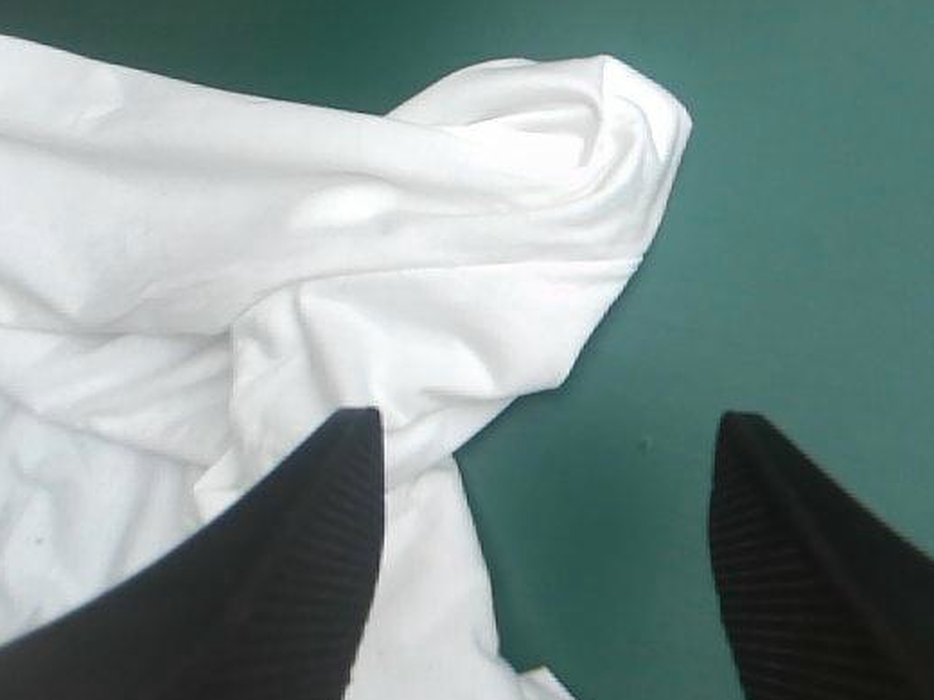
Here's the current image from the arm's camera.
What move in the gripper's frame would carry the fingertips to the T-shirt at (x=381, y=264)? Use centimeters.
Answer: left 5.7, down 4.6, forward 18.6
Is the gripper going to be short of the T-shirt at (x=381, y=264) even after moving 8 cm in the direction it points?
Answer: yes
